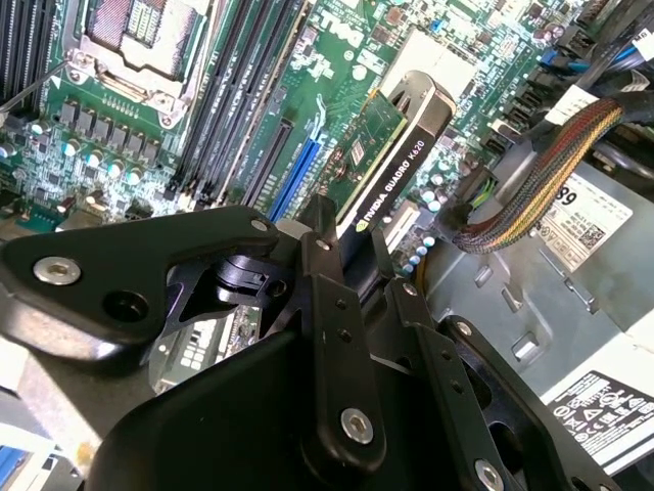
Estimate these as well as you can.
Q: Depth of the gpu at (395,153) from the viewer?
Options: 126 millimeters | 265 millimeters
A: 126 millimeters
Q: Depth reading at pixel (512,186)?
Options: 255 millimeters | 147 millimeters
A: 255 millimeters
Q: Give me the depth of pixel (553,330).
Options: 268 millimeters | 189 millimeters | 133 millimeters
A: 189 millimeters
